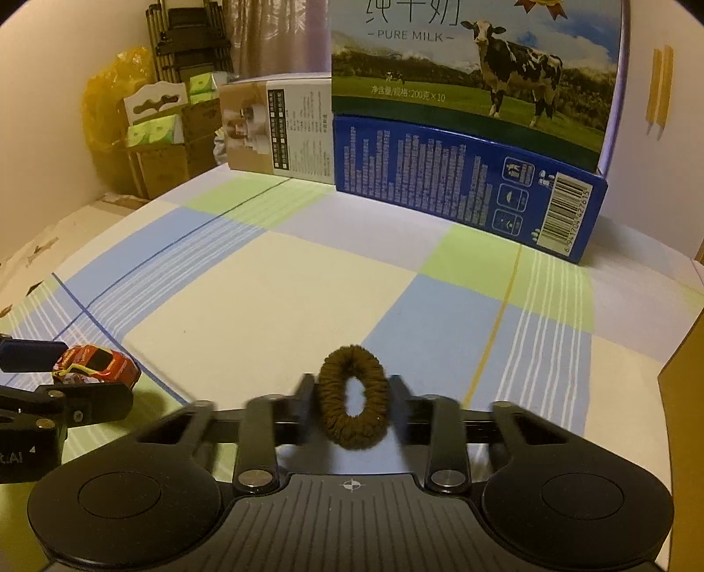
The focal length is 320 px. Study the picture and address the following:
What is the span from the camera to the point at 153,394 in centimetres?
16.3

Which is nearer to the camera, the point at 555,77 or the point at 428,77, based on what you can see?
the point at 555,77

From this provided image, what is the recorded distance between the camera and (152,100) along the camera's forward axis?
3.176 feet

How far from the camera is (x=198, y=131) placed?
86.4cm

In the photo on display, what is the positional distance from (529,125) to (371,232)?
17.5 centimetres

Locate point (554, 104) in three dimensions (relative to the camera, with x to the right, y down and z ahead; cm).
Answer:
(16.9, -16.5, 19.8)

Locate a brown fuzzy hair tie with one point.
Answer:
[353,402]

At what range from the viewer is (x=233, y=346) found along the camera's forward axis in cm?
19.3

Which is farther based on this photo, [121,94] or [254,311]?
[121,94]

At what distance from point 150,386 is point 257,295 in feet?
0.32

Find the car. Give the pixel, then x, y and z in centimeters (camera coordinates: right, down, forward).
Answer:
[97,364], at (-12.7, 3.0, 12.7)

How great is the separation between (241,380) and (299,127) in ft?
0.99

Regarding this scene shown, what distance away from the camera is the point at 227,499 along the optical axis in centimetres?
5.2

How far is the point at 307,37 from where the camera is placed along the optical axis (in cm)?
111.2

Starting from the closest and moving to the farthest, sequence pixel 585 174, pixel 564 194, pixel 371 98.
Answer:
pixel 585 174 < pixel 564 194 < pixel 371 98

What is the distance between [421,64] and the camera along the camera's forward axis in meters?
0.23

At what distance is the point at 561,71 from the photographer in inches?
6.90

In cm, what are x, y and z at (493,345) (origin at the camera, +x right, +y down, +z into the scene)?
(9.0, 2.6, 19.3)

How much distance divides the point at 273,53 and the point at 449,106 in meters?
1.50
